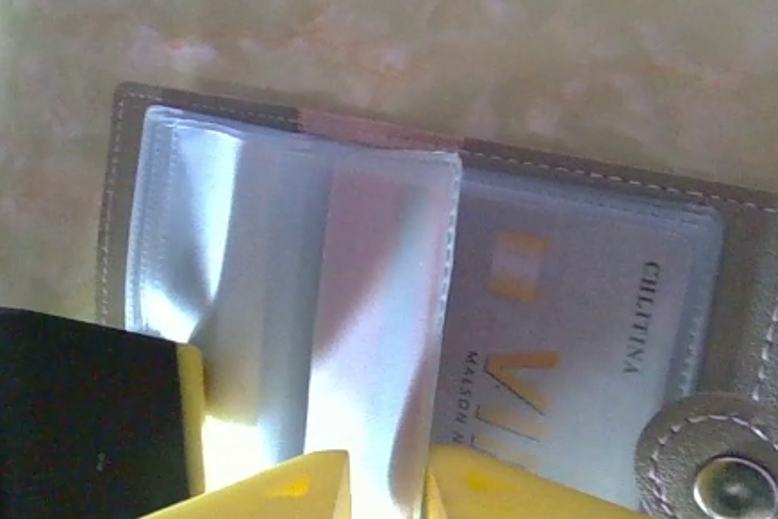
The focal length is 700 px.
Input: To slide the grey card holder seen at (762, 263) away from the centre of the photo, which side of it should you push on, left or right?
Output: left
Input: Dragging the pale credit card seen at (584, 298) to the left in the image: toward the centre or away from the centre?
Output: toward the centre
